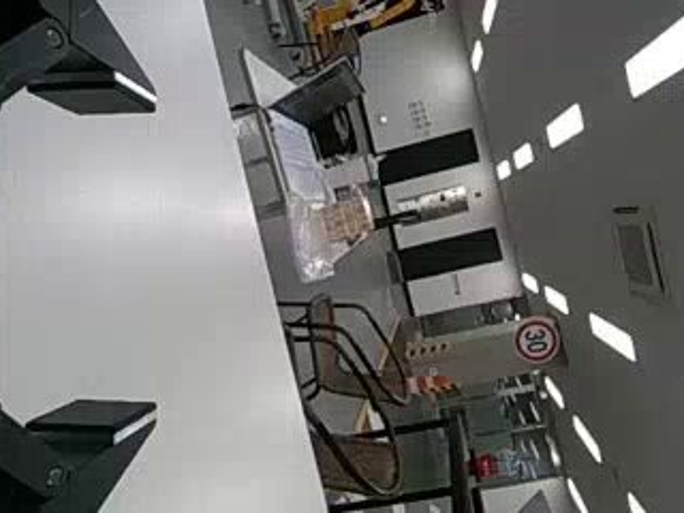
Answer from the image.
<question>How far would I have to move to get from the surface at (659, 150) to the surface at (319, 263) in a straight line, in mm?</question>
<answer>Roughly 3111 mm.</answer>
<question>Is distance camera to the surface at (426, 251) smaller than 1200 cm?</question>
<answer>yes</answer>
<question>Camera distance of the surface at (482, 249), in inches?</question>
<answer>About 339.8 in from the camera.</answer>
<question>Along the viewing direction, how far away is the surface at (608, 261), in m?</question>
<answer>4.559 m.</answer>
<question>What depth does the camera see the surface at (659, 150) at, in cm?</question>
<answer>About 316.1 cm.</answer>
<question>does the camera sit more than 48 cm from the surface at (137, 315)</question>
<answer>no</answer>
